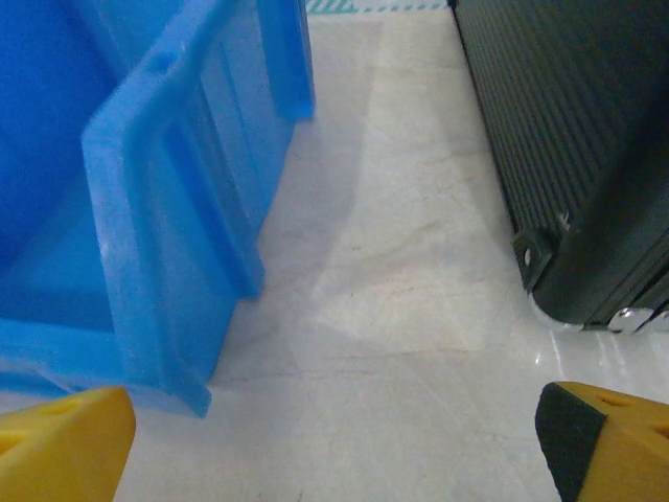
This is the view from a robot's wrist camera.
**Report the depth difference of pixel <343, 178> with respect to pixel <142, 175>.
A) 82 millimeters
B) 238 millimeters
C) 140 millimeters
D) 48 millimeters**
C

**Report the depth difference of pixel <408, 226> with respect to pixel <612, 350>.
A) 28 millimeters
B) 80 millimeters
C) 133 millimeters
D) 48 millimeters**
D

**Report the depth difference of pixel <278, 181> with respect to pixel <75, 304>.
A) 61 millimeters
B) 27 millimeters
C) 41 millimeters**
C

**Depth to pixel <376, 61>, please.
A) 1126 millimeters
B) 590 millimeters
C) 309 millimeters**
C

